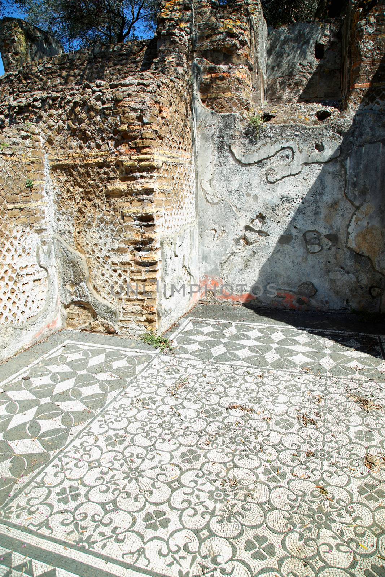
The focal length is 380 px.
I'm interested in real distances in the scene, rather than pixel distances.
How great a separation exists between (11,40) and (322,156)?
14.7ft

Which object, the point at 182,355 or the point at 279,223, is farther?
the point at 279,223

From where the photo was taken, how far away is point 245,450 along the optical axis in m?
2.18

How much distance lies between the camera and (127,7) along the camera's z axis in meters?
9.01

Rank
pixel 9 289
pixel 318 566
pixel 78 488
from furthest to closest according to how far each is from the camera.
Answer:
pixel 9 289, pixel 78 488, pixel 318 566

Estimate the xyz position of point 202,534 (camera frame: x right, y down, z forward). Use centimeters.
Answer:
(4, 108, 166)

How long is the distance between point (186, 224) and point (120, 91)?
1.45 metres

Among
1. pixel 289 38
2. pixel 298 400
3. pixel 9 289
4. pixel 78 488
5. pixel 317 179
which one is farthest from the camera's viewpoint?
pixel 289 38

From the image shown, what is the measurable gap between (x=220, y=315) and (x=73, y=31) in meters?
8.33

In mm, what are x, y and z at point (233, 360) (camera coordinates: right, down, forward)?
(357, 624, 3293)

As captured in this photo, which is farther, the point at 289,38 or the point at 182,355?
the point at 289,38

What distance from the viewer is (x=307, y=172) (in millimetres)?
4105

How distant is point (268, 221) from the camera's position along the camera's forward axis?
4336 millimetres

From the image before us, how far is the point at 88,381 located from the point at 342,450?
6.09 ft

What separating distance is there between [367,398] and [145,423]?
1557 millimetres

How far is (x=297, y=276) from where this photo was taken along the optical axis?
435 centimetres

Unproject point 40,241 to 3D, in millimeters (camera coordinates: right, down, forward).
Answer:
(-1456, -447, 3631)

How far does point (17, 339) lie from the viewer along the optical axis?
11.0ft

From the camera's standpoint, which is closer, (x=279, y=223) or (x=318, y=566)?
(x=318, y=566)

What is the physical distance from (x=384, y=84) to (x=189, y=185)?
2.17m

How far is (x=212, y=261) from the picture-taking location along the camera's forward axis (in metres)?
4.64

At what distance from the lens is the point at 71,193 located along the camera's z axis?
3629 mm

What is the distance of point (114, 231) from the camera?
353 centimetres
